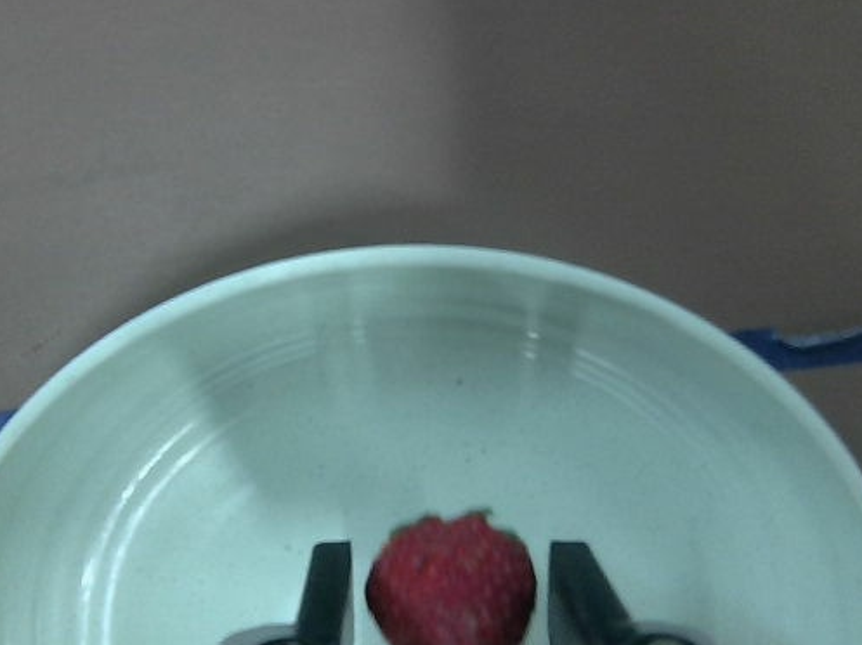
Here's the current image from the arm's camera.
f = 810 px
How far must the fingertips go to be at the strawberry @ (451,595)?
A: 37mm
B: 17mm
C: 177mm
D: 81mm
B
